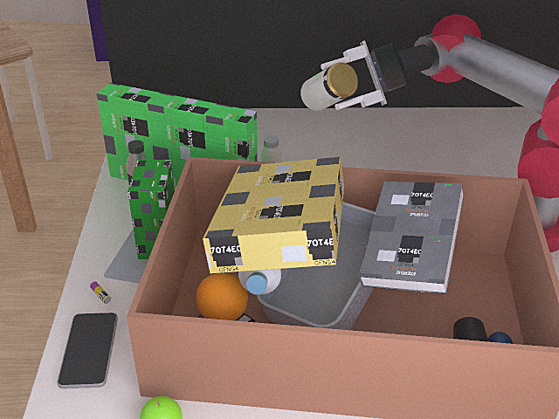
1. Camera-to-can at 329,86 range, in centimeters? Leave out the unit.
130
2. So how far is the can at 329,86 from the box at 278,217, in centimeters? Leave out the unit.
38
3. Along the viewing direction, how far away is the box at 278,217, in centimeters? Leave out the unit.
102
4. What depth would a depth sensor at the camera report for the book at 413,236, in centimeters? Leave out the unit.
109
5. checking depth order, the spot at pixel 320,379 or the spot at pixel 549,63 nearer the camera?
spot at pixel 320,379
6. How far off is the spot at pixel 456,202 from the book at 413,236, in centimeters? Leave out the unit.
9
